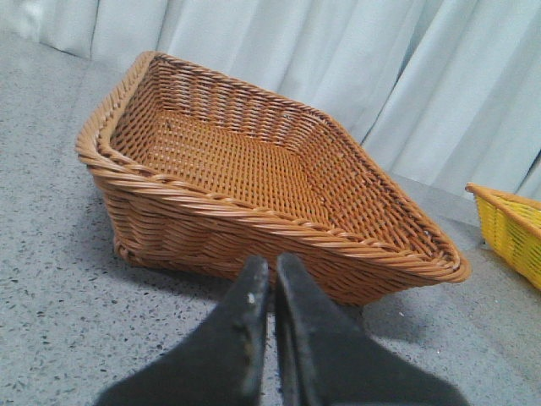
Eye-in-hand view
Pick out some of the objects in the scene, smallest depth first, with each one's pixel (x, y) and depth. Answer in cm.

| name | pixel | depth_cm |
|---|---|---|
| brown wicker basket | [197, 168] | 36.5 |
| yellow plastic basket | [510, 223] | 48.3 |
| white curtain | [445, 95] | 69.4 |

